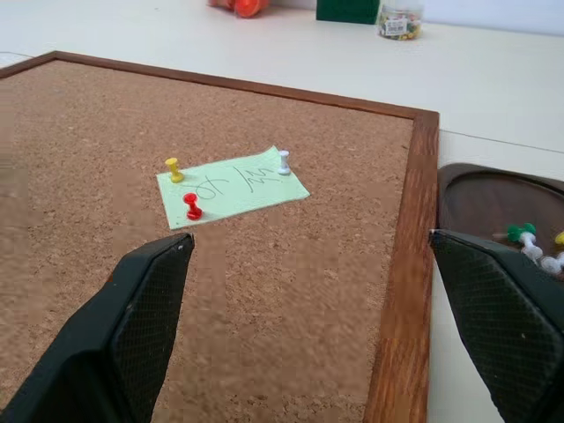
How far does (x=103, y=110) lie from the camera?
265 mm

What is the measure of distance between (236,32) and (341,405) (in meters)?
0.48

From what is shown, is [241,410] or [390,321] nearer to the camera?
[241,410]

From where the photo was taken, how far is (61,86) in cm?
29.9

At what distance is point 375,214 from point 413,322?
0.06 m

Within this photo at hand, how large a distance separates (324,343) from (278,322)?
0.02 m

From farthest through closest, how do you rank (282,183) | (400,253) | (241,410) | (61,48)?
(61,48)
(282,183)
(400,253)
(241,410)

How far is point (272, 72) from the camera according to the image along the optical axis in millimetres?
351

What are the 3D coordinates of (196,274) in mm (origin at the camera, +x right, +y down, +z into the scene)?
(-34, 27, 146)

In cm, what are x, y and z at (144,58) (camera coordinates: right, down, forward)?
(-14.7, -16.9, 37.9)

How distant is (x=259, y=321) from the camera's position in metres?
0.13

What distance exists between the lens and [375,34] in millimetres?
484

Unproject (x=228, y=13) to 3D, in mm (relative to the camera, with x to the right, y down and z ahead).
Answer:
(-79, -323, 558)

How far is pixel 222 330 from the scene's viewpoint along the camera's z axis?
127 millimetres

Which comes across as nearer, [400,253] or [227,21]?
[400,253]

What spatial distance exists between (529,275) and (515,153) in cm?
22.3

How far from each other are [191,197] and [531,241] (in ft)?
0.54

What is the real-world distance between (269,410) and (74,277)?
0.321ft

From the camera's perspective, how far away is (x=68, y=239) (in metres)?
0.16

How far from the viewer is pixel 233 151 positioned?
0.737ft

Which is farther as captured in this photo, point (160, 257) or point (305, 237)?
point (305, 237)

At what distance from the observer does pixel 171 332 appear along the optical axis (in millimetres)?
81

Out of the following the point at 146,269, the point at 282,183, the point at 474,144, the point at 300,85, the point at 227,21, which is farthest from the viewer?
the point at 227,21
